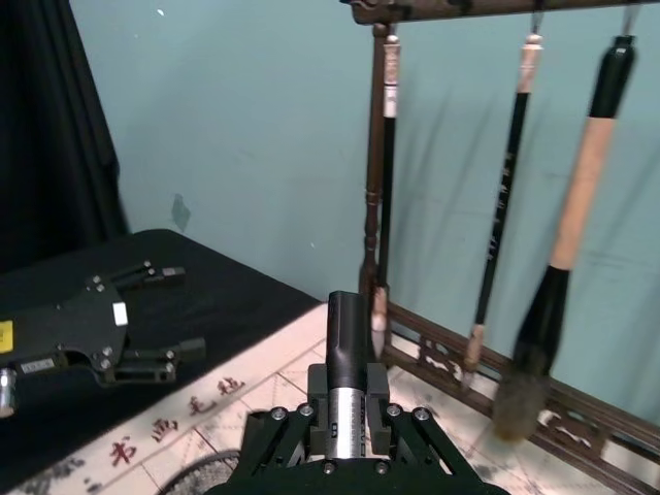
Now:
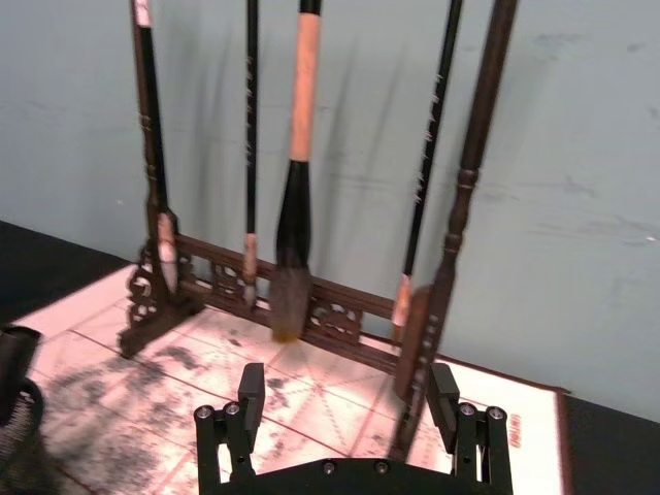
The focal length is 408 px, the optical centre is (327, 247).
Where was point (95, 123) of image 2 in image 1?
[298, 173]
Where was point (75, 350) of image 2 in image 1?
[284, 396]
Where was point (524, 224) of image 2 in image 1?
out of view
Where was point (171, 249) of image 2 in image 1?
[383, 319]
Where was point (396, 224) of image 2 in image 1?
[636, 309]
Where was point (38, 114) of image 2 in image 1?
[248, 163]
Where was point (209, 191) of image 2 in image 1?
[405, 246]
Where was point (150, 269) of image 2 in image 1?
hidden
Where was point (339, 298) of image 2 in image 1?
[582, 408]
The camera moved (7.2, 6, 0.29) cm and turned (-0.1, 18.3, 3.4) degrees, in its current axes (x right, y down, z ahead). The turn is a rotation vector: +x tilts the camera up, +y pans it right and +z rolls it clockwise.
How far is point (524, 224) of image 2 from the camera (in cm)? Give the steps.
Match in image 1: out of view, so can't triangulate
Depth by eye ~ 34.1 cm
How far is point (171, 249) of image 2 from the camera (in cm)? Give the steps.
Match in image 1: (383, 319)
Lens distortion: small
Corrected for the turn = (383, 319) rotated by (0.1, -18.3, -3.4) degrees = (256, 319)
Shift in x = 256 - 171 = 85 px
Pixels from centre = 256 - 327 = -71 px
Depth = (focal length * move right - pixels from centre * move ahead) / shift = (408 * 7.2 - (-71) * 0.29) / 85 = (2937.6 - (-20.59)) / 85 = 2958.19 / 85 = 34.8 cm
